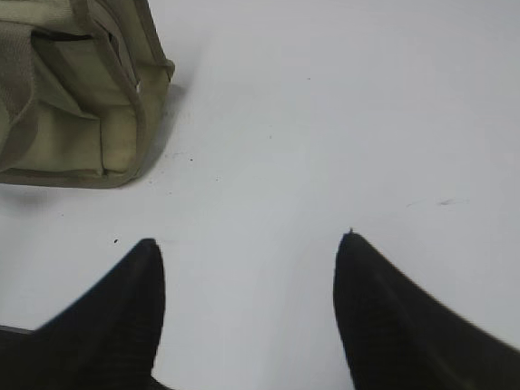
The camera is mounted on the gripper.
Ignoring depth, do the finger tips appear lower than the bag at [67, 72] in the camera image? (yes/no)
yes
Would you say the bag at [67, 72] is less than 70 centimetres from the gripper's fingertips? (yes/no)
yes
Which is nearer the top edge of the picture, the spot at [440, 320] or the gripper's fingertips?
the gripper's fingertips
